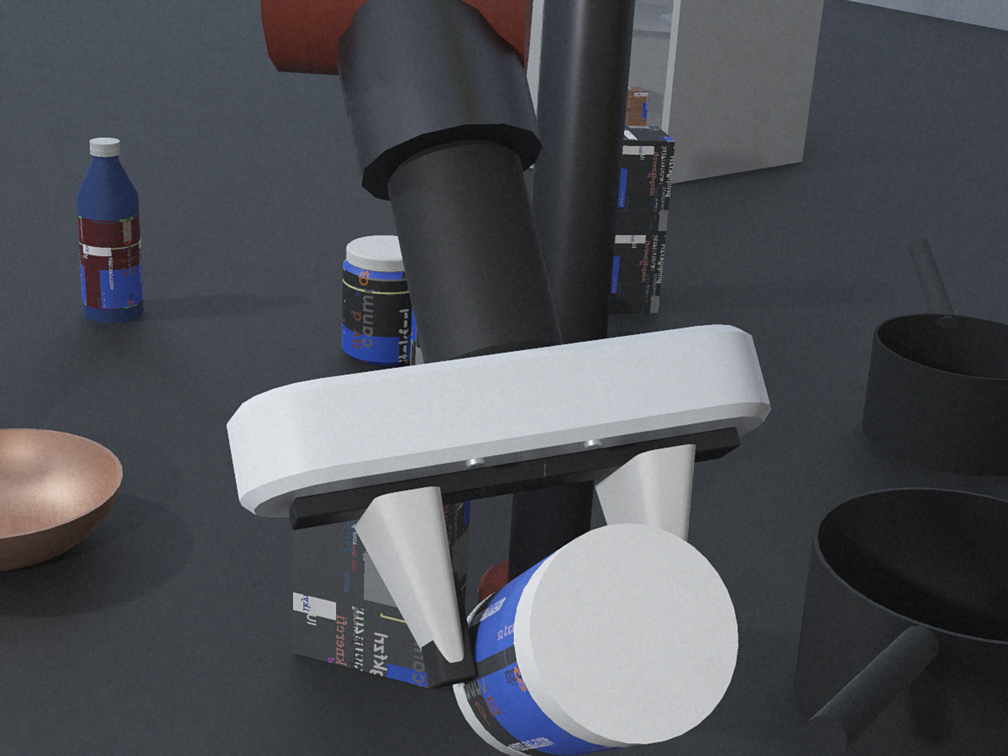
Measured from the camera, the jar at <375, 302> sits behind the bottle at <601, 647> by 1.10 m.
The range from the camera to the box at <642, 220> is 1.61 m.
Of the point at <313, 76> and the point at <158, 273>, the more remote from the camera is the point at <313, 76>.
